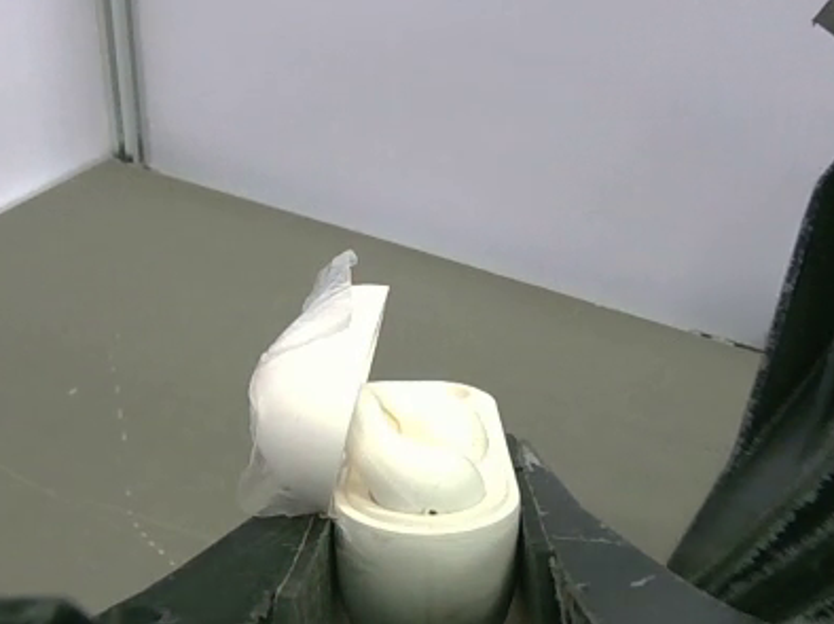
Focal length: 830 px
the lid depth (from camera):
4.0 in
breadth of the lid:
0.5 in
